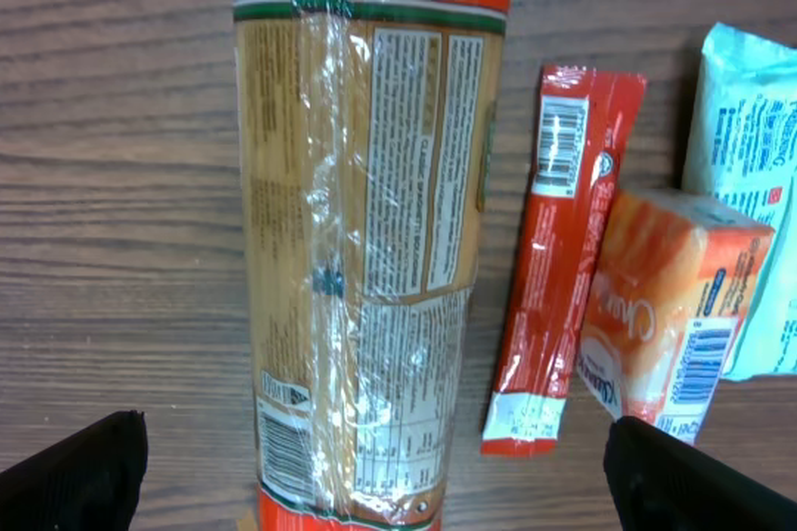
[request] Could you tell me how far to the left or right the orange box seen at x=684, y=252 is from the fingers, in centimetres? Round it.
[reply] About 8 cm to the right, I think.
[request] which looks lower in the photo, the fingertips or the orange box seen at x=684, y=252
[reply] In the photo, the fingertips appear lower than the orange box seen at x=684, y=252.
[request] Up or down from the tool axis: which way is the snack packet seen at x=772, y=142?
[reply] In the tool frame, pointing straight at the snack packet seen at x=772, y=142 requires the gripper to move up.
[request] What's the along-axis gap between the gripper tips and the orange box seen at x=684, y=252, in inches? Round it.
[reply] Looks like 2 in.
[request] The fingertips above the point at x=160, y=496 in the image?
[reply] Yes.
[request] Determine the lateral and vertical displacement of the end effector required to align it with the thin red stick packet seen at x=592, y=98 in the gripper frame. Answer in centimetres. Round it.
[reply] Move the gripper 7 cm to the right and 6 cm up.
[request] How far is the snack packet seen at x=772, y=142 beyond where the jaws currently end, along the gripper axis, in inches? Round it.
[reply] 3 in along the approach axis.
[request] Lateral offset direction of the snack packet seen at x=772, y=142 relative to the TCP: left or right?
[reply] I'm going with right.
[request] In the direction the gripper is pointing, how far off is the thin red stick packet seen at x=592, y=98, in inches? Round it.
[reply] Approximately 4 in.
